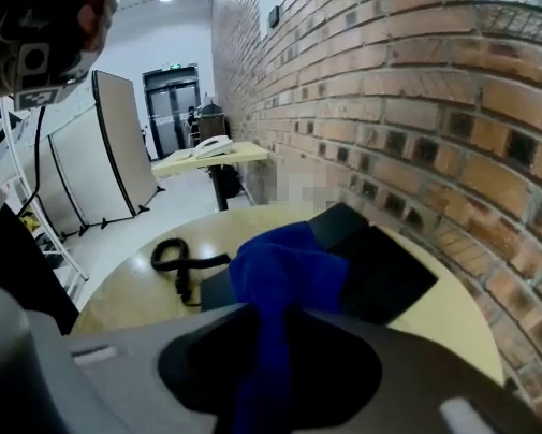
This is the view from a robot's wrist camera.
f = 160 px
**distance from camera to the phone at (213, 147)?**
792mm

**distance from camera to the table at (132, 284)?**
192mm

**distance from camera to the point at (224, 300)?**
144mm

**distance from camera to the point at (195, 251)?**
253mm

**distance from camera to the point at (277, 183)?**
945mm

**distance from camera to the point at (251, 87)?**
1011mm

